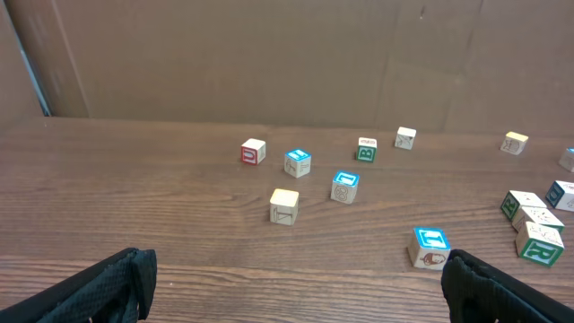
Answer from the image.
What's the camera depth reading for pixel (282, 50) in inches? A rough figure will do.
About 22 inches.
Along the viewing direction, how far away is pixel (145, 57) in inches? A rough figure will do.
About 23 inches.
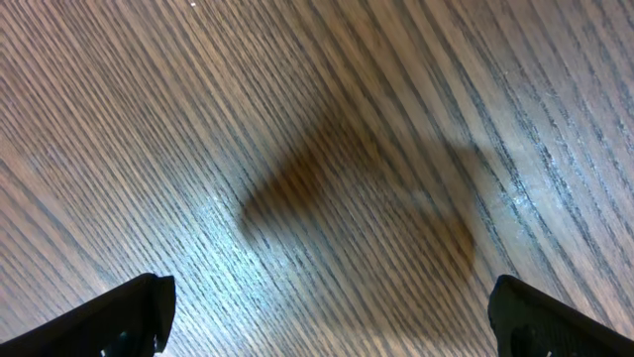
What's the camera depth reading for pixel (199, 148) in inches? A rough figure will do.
About 5 inches.
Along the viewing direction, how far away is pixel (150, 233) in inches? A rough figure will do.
About 5 inches.
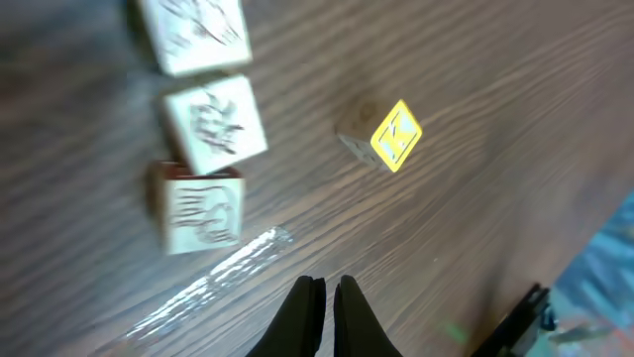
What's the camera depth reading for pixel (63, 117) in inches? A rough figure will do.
About 5 inches.
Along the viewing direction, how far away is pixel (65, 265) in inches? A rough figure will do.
About 5 inches.
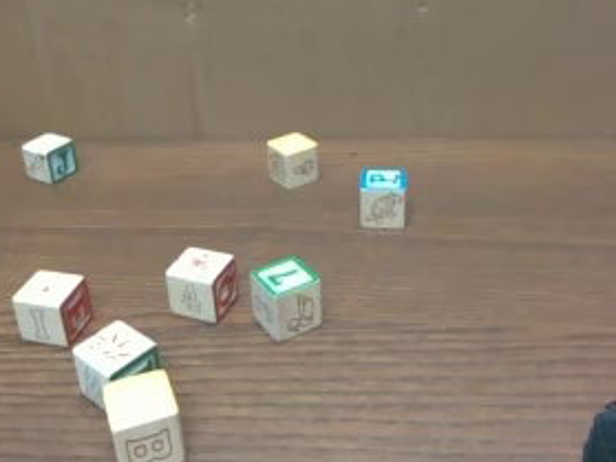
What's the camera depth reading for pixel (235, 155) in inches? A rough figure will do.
About 24 inches.
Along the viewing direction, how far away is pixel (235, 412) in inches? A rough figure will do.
About 14 inches.
